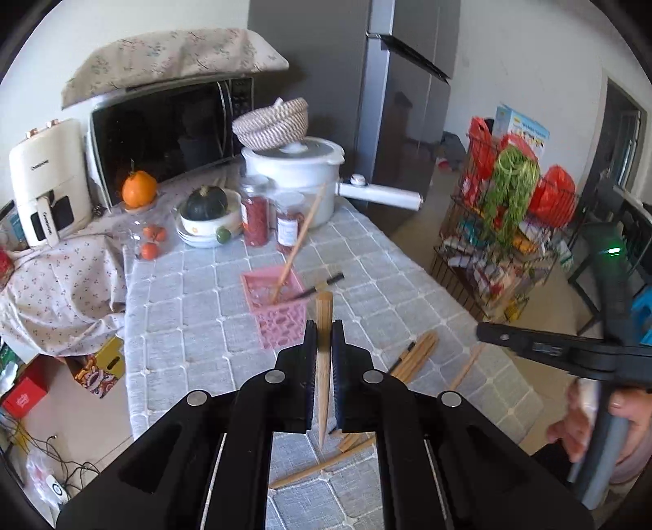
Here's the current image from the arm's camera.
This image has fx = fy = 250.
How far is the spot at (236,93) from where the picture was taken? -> Depth: 53.2 centimetres.
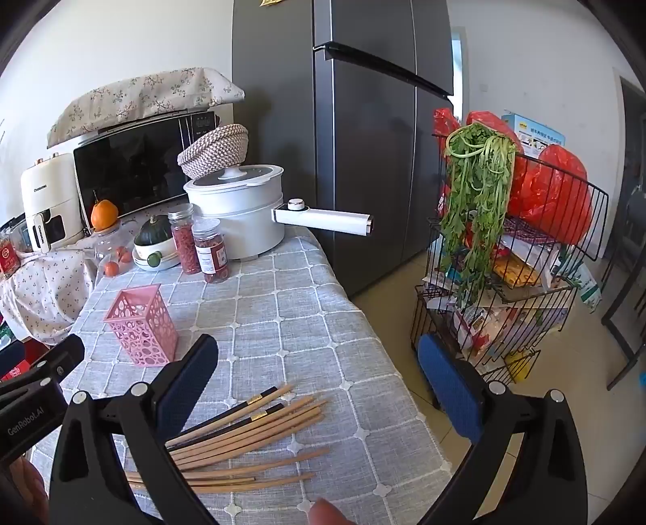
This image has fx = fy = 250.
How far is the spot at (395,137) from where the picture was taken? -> Depth: 70.2 centimetres.
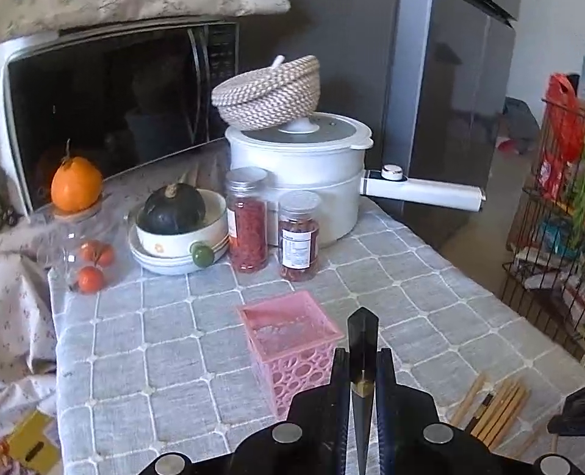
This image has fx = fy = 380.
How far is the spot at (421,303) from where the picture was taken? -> Depth: 49.7 centimetres.
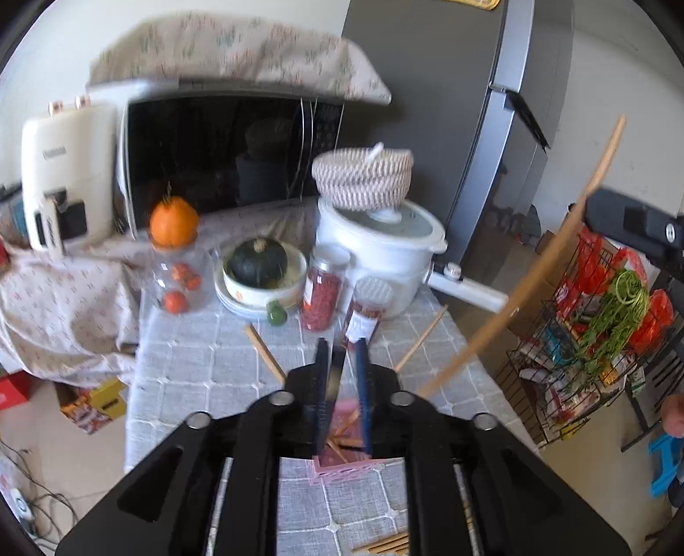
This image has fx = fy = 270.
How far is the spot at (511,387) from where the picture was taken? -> Depth: 59.3 centimetres.
